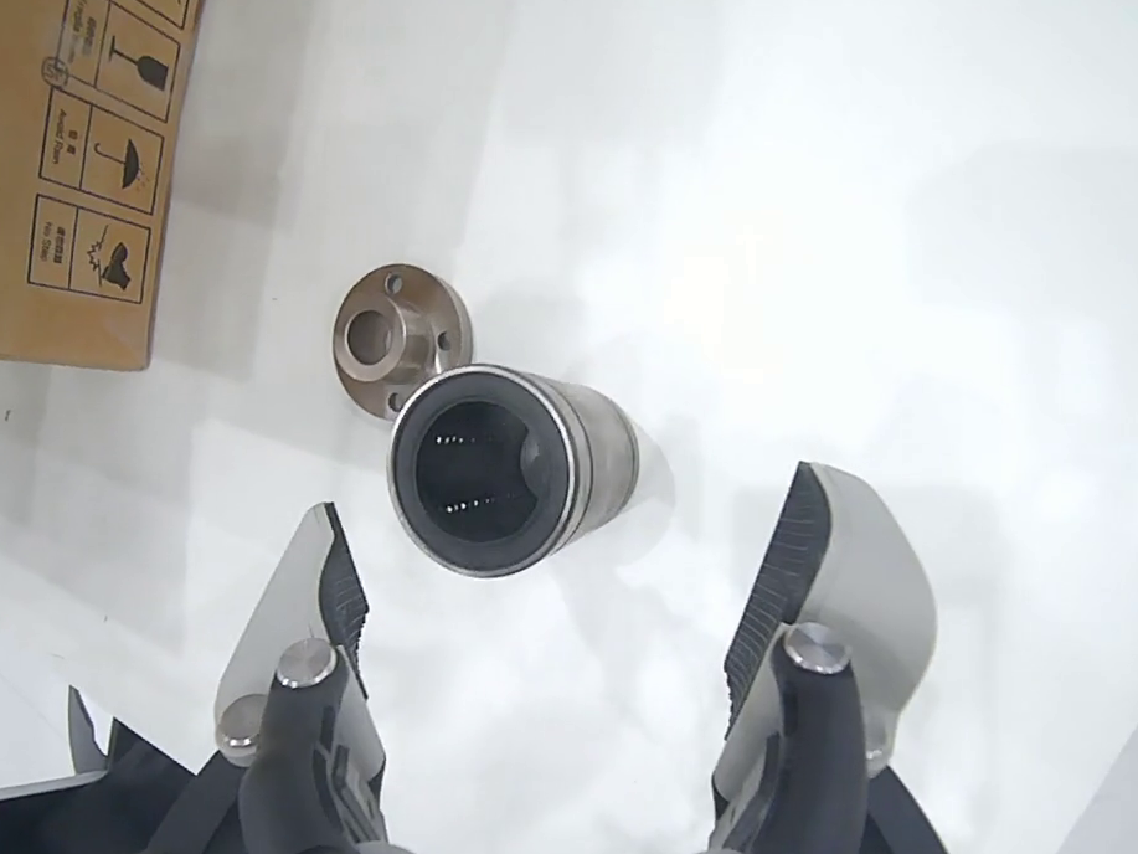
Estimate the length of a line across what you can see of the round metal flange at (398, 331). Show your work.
Physical span ~ 5.0 cm
Edge pixels: (339, 375), (453, 292)
Span in the image = sqrt((453 - 339)**2 + (375 - 292)**2) = 141 px
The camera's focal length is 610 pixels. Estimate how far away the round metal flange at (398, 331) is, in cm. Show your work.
Distance from the camera = focal length * physical span / span in the image = 610 * 5.0 / 141 = 21.6 cm
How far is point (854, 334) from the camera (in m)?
0.179
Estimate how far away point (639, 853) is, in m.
0.218
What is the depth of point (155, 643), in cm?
28.8
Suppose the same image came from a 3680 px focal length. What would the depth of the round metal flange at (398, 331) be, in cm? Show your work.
Distance from the camera = focal length * physical span / span in the image = 3680 * 5.0 / 141 = 130.5 cm
